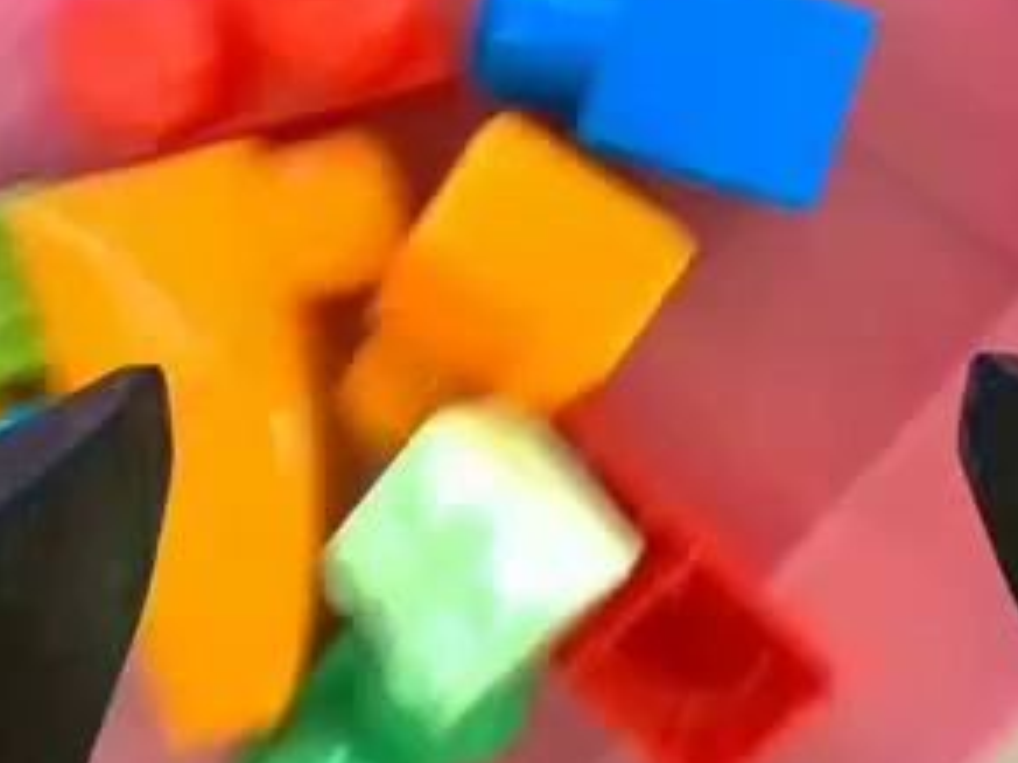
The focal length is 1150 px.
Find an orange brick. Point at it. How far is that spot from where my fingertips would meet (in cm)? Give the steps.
Where the fingertips would meet: pixel (600, 431), depth: about 10.9 cm
Orange brick: pixel (187, 250), depth: about 17.9 cm
Ahead = object depth - fingertip depth = 17.9 - 10.9 = 7.0 cm
Right of the fingertips: about -5.8 cm
Down from the fingertips: about -1.6 cm
Total distance = sqrt(ahead^2 + right^2 + down^2) = sqrt(7.0^2 + (-5.8)^2 + (-1.6)^2) = 9.2 cm
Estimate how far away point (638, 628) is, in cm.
18.2
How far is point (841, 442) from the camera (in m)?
0.213
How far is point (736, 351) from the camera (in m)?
0.212
